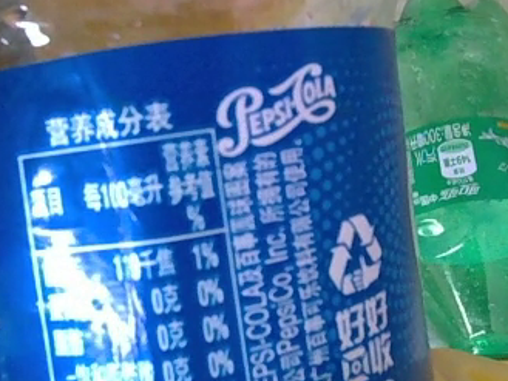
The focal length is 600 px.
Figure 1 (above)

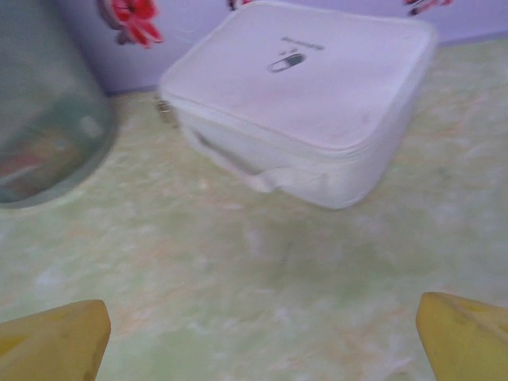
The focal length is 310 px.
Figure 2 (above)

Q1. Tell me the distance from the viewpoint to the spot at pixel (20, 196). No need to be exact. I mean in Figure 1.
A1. 2 inches.

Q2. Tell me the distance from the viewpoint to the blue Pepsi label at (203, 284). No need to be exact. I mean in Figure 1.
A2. 2 inches.

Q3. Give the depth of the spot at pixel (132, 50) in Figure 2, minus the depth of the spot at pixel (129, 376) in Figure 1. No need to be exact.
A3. 17 inches.

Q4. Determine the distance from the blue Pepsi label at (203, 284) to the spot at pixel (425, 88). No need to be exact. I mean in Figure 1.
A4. 7 inches.

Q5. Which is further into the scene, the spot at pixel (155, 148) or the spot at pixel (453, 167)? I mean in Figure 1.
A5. The spot at pixel (453, 167).

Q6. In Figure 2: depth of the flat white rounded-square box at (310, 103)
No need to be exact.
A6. 11 inches.

